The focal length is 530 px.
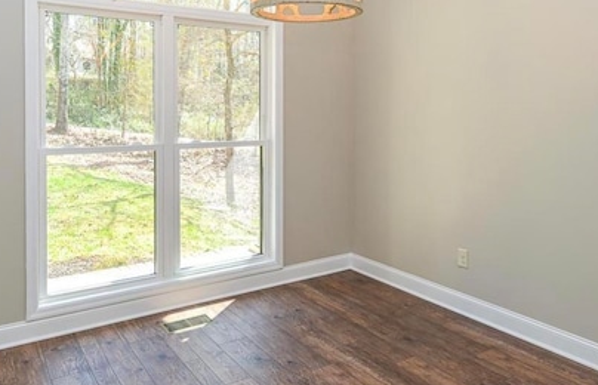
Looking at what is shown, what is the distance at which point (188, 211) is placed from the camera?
3.83 metres

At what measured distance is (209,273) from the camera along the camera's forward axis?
3.87 m

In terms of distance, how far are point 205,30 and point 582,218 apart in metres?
2.70

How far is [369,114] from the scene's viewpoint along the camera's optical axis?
4334 millimetres

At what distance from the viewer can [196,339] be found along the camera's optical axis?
3188 millimetres

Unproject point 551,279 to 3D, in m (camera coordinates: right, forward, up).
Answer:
(1.45, 3.03, -0.50)

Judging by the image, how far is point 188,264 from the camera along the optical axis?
3855 mm

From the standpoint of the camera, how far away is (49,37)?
127 inches

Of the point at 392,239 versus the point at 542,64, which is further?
the point at 392,239

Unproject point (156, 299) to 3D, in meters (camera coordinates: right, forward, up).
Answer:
(-0.97, 3.62, -0.73)

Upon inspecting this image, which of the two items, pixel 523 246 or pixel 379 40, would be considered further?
pixel 379 40

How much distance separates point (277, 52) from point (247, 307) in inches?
74.9

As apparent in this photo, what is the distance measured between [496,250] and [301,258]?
1.60m

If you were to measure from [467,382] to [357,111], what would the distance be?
2.46 metres

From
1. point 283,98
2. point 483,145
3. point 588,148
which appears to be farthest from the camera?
point 283,98

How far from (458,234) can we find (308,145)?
139 cm

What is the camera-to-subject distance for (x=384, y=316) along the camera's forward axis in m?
3.56

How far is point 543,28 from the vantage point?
117 inches

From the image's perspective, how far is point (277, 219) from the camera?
4.18 m

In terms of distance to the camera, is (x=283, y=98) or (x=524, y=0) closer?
(x=524, y=0)

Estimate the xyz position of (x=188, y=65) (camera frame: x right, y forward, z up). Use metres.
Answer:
(-0.76, 3.73, 0.87)

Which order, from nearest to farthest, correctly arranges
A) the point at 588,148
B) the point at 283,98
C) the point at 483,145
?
the point at 588,148 < the point at 483,145 < the point at 283,98

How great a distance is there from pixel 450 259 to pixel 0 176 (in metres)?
2.85
